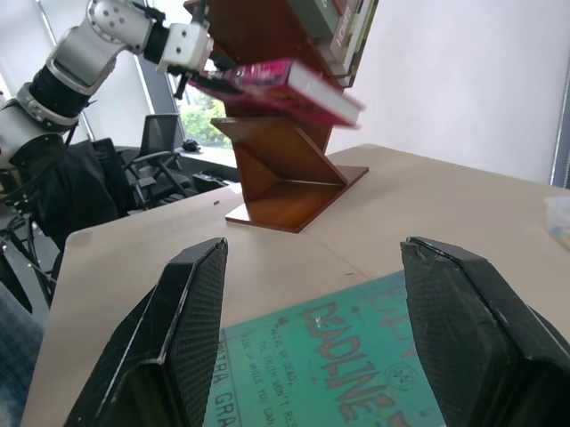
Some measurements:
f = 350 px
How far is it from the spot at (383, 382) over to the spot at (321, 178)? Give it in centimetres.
It comes to 46.8 centimetres.

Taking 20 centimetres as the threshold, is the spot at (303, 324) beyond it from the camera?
Yes.

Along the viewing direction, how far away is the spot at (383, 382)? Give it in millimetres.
266 millimetres.

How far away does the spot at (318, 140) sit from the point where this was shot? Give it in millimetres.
Close to 626 millimetres.

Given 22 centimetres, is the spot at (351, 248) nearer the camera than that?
No.

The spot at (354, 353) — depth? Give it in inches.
Approximately 11.7 inches.

